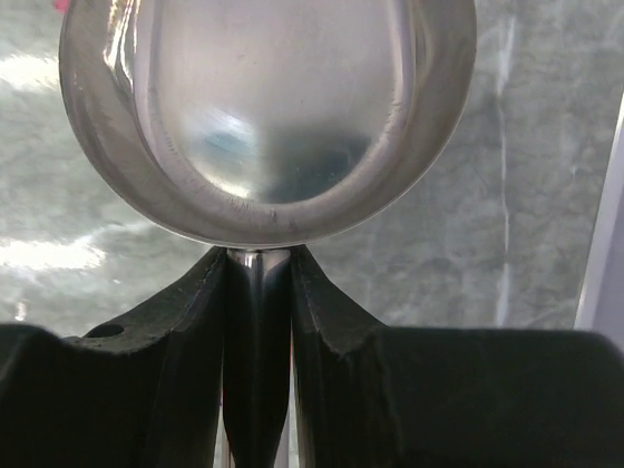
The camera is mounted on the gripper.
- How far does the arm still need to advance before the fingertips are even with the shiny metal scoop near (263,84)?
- Only counting the approach direction, the shiny metal scoop near (263,84) is forward of the fingertip plane by 0.039 m.
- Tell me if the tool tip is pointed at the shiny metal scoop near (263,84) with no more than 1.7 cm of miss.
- No
